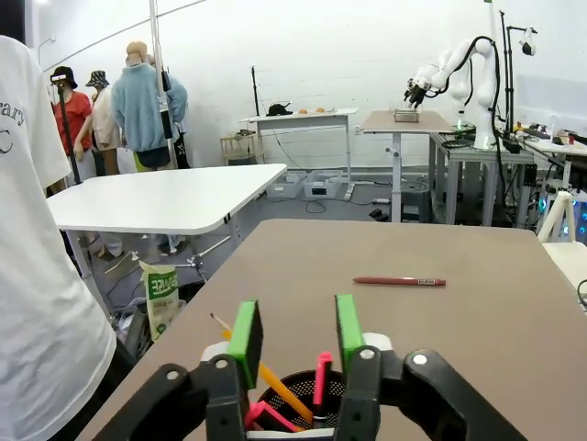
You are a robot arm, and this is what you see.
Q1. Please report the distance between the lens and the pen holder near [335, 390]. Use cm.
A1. 21.6

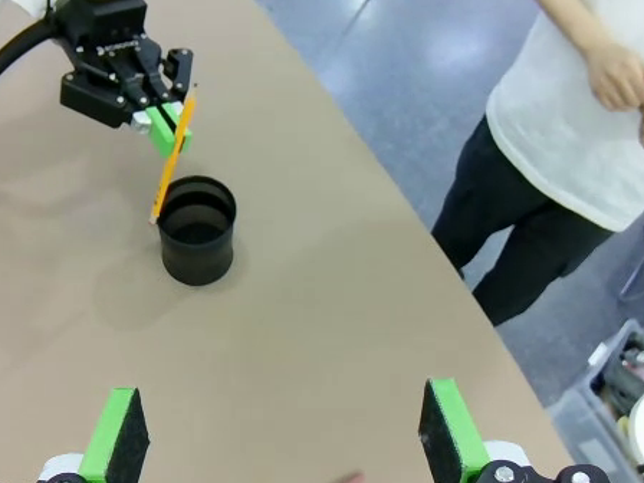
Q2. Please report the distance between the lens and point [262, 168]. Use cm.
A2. 66.4

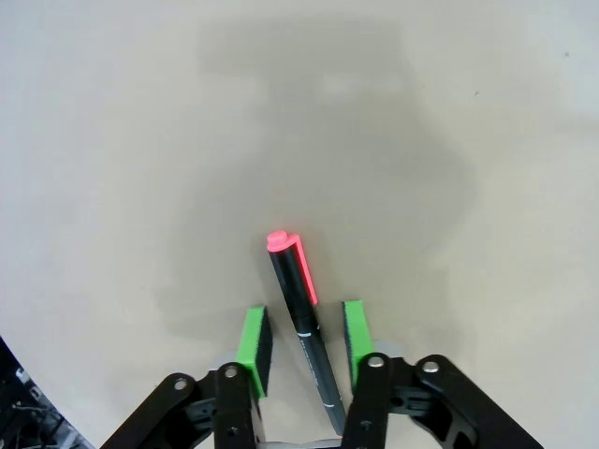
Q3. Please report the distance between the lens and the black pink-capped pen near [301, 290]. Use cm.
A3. 14.0

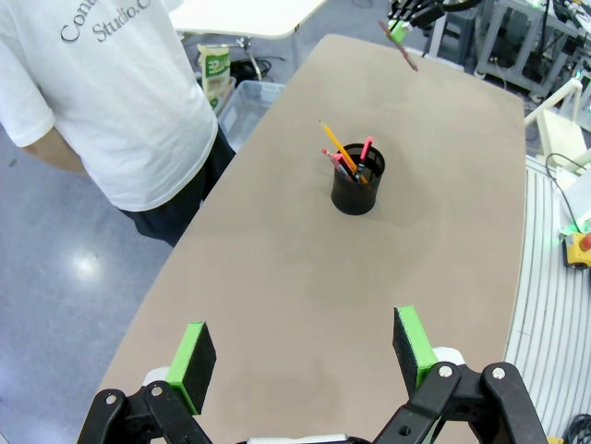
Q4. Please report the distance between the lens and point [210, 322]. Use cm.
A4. 51.2

